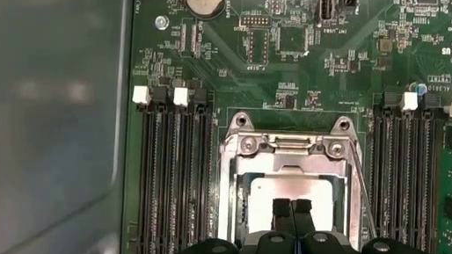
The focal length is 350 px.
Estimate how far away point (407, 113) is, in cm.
18.3
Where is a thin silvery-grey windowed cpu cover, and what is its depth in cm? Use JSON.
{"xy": [288, 149], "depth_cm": 18.3}
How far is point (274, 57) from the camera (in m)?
0.191
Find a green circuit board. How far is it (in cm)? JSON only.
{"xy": [284, 49], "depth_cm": 19.1}
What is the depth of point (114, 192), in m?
0.182
